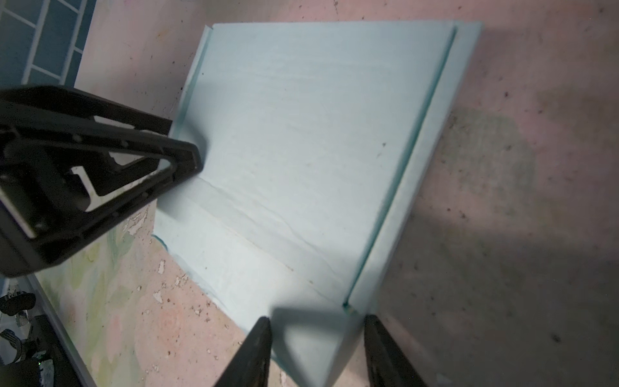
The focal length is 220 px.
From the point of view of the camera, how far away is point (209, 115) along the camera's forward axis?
131 millimetres

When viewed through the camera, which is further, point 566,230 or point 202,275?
point 202,275

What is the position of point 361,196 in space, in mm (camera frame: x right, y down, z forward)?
(17, -2, 81)

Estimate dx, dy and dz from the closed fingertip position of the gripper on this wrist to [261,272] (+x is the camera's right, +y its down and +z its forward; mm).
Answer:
(-23, -21, 4)

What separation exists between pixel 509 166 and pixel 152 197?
0.177 metres

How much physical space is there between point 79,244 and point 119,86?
30.6 cm

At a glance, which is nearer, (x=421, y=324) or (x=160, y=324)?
(x=421, y=324)

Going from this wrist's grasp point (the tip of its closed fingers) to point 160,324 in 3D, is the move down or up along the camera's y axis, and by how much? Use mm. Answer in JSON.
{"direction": "down", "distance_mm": 52}

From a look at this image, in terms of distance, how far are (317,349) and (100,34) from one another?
0.555 metres

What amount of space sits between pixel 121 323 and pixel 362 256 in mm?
282

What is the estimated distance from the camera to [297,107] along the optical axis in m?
0.100

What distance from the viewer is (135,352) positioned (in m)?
0.209

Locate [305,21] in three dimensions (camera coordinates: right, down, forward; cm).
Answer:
(-0.7, -12.4, 16.1)

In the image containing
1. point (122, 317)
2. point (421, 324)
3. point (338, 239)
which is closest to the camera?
point (338, 239)

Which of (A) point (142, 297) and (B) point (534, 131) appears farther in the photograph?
(A) point (142, 297)

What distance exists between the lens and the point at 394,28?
0.275 feet

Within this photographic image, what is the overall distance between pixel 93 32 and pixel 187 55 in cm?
32.4

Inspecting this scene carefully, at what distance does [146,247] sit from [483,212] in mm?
278

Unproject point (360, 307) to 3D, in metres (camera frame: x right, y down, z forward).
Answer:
(0.016, 0.035, 0.078)

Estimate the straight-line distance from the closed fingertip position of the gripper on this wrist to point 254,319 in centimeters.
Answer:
2.7

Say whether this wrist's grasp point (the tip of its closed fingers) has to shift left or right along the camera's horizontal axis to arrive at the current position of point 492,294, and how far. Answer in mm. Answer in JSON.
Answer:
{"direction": "right", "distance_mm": 77}

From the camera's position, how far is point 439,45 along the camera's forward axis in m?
0.075

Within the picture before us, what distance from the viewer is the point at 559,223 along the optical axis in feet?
0.282

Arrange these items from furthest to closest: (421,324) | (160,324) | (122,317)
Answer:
(122,317), (160,324), (421,324)

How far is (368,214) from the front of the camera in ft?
0.259

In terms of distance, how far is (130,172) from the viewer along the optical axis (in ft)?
0.518

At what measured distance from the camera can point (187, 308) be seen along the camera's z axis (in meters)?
0.181
